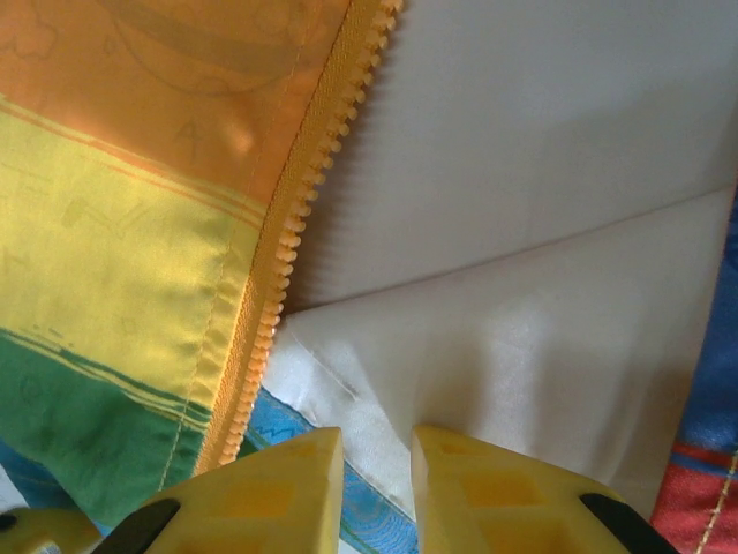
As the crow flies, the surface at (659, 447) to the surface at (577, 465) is 1.5 cm.
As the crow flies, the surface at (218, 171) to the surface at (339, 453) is 6.3 cm.
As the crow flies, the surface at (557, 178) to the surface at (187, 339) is 8.9 cm.
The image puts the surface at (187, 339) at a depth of 10.8 cm.
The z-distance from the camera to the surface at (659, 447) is 8.0 cm.
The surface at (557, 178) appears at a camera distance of 7.9 cm.
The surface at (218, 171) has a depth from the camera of 9.7 cm.
